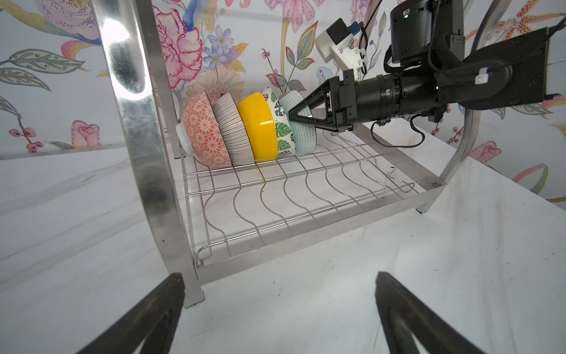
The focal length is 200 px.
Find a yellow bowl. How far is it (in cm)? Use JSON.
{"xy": [254, 111], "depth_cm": 29.2}
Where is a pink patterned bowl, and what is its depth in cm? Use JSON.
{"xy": [199, 121], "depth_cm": 26.0}
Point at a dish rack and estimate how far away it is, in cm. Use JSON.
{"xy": [262, 209], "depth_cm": 31.2}
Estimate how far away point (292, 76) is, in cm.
50.7
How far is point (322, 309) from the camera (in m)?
0.22
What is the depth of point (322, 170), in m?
0.40
